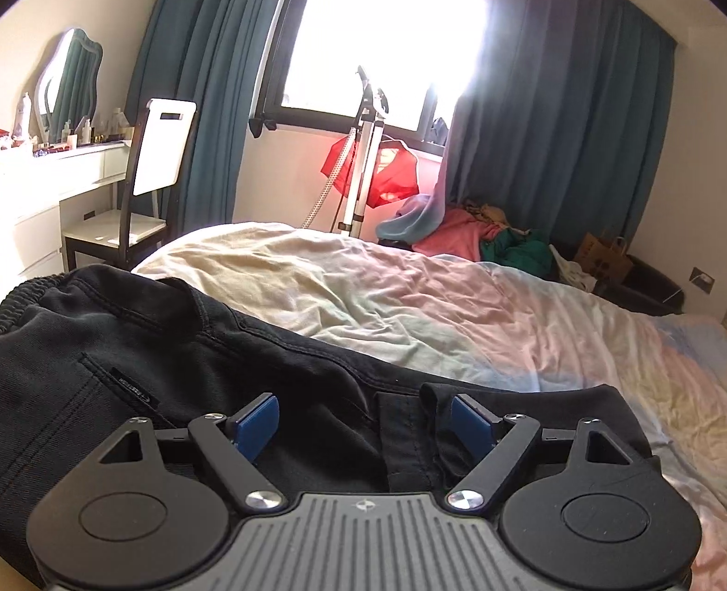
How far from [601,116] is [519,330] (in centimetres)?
179.0

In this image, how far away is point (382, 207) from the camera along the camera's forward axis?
4.971 ft

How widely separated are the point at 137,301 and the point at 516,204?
1841mm

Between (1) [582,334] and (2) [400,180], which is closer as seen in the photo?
(1) [582,334]

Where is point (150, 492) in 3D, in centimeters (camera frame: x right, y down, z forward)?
(-4.5, 4.0, 5.3)

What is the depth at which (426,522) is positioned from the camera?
5.2 cm

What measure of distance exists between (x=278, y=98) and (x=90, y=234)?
3.864ft

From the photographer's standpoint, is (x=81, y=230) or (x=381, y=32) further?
(x=381, y=32)

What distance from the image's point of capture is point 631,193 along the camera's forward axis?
1634 mm

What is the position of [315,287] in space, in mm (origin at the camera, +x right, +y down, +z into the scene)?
(-69, -12, 497)

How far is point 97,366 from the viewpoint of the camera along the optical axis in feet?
0.63

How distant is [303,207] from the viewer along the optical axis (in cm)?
175.1

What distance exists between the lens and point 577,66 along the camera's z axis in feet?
4.34

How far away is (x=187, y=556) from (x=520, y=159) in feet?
6.37

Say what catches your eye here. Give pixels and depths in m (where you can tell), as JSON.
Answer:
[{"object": "rumpled pastel bedsheet", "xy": [409, 309], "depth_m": 0.542}, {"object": "white chair", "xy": [154, 179], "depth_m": 1.124}, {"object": "dressing table", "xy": [48, 179]}, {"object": "steamer stand", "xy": [363, 156], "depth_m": 1.165}, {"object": "paper bag", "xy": [604, 258], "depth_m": 1.552}]

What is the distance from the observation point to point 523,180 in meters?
1.65

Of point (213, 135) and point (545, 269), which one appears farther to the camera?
point (213, 135)

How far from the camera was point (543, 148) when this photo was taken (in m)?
1.56
